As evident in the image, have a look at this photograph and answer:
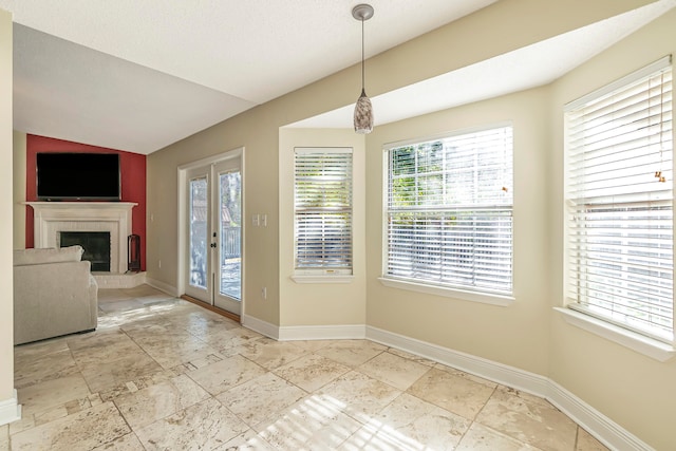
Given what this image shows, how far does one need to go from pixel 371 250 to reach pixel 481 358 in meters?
1.33

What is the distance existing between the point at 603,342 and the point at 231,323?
11.5 ft

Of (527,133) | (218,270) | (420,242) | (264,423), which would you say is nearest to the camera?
(264,423)

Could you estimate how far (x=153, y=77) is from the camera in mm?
3006

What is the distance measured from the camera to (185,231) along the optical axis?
509cm

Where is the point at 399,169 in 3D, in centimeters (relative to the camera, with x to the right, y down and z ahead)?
(59, -53, 309)

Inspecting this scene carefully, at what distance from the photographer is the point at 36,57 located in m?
2.68

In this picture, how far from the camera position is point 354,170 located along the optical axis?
3289 millimetres

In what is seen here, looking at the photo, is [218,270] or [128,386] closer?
[128,386]

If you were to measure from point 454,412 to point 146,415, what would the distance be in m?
1.97

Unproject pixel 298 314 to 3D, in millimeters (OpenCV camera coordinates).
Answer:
(-411, 920, 3352)

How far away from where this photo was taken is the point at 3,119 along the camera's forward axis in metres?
1.93

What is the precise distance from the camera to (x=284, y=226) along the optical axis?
3.34 m

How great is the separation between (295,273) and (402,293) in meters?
1.12

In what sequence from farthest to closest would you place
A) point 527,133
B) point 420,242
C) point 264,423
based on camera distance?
point 420,242 > point 527,133 > point 264,423

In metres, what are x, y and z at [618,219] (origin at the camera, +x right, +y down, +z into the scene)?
(1.59, -0.04, 1.83)

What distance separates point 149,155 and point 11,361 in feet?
15.9

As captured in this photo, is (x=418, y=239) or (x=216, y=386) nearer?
(x=216, y=386)

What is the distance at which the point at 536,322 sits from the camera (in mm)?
2324

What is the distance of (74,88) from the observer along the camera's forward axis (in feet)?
10.8

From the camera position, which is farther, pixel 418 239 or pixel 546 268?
pixel 418 239

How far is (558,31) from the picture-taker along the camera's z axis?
1661 millimetres

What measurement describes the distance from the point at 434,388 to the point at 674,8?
2.51m
